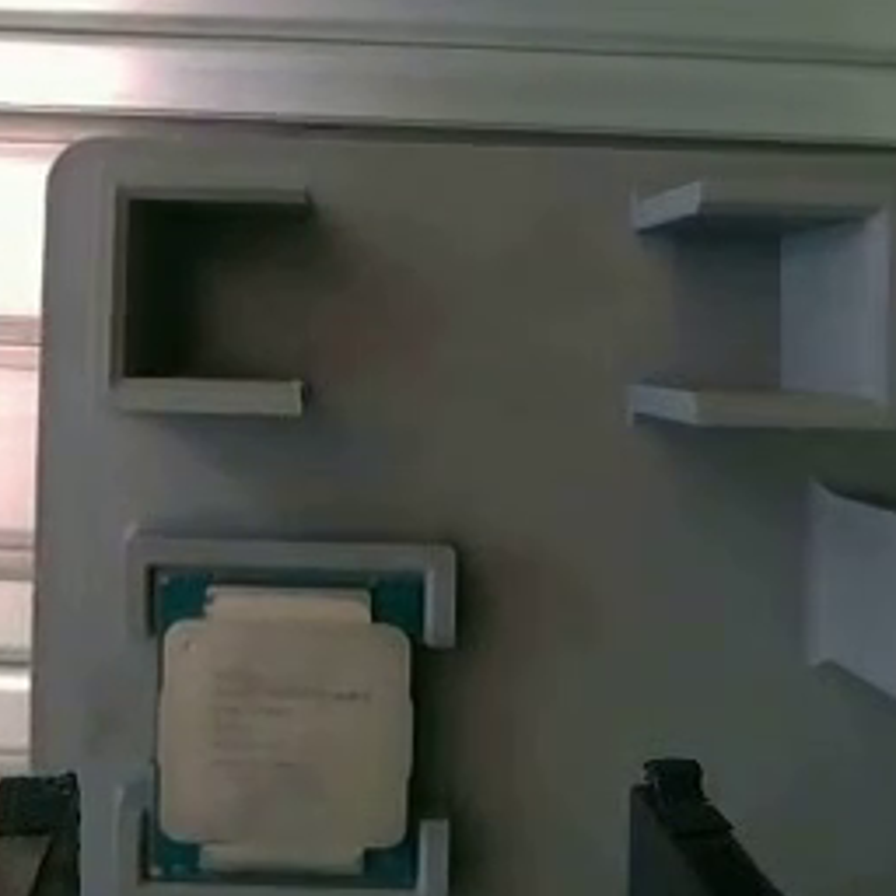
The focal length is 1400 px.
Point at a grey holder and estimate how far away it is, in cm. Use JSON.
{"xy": [785, 267], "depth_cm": 25.2}
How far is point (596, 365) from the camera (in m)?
0.254
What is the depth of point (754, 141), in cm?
26.3
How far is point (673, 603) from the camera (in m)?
0.253
